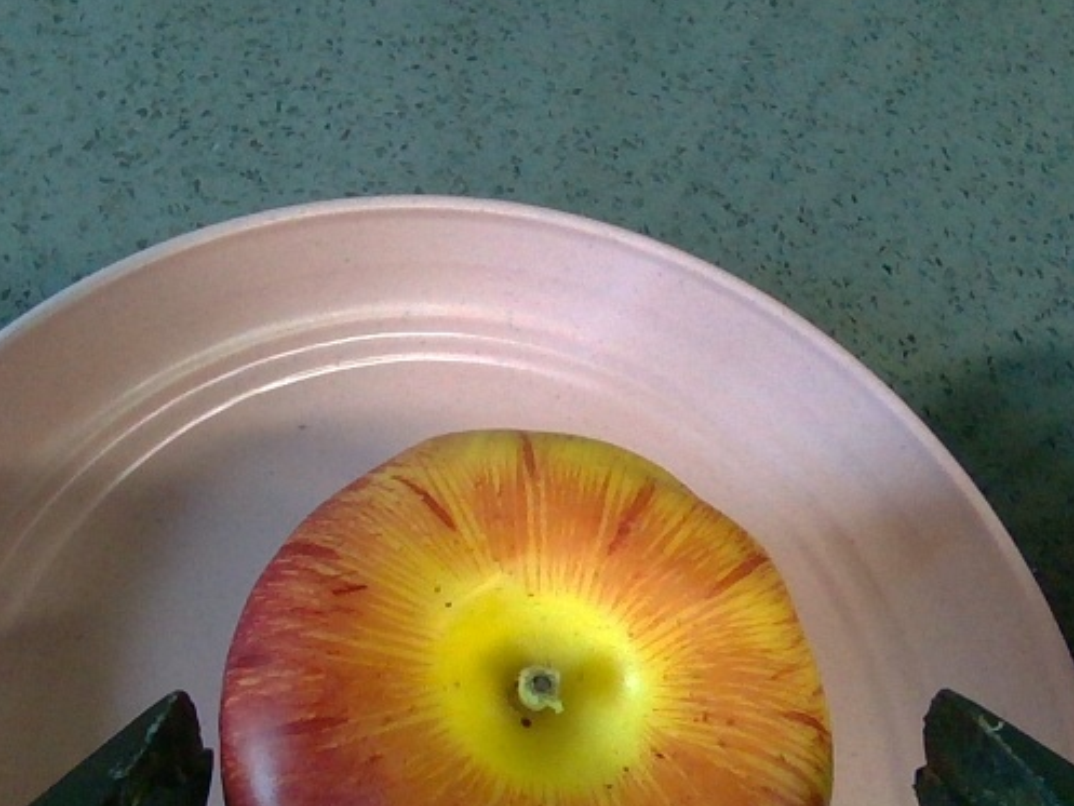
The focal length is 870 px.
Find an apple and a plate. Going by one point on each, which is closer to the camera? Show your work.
Apple: at (526, 727), depth ≈ 8.2 cm
Plate: at (42, 554), depth ≈ 14.0 cm
Comparison: 8.2 < 14.0
Closer to the camera: apple
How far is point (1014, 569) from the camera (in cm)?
14.4
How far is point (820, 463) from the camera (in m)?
0.16
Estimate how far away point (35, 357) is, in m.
0.14
